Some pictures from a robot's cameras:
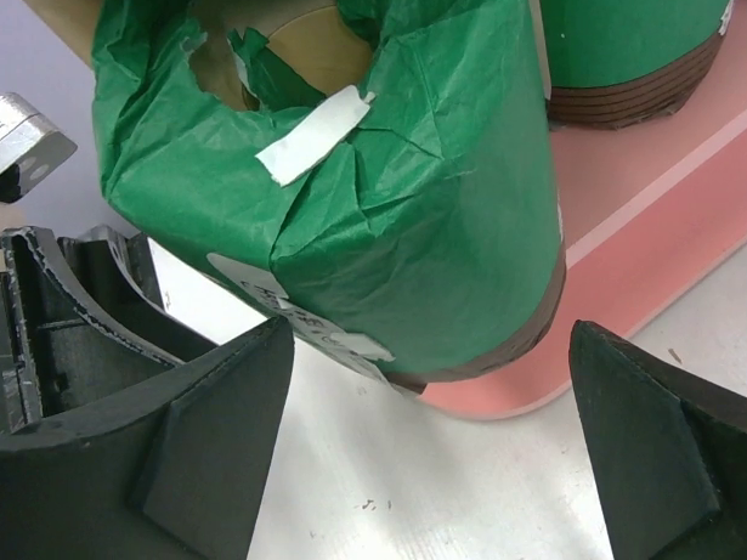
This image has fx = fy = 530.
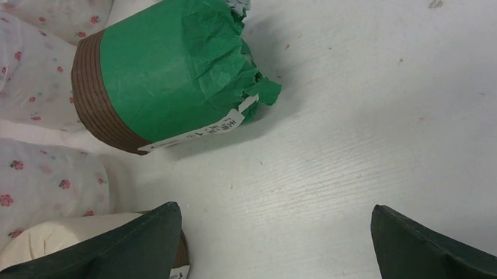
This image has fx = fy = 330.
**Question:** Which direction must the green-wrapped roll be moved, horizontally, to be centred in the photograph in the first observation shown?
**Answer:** Left.

